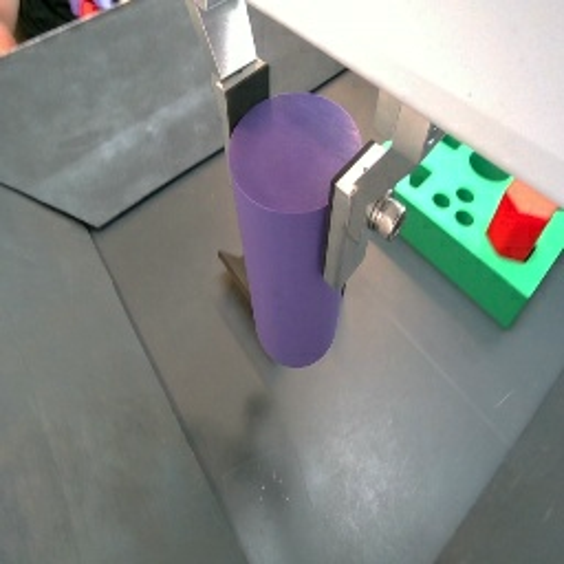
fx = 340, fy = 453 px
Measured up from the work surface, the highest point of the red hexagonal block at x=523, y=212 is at 4 in.
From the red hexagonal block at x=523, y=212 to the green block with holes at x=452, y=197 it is 4 in.
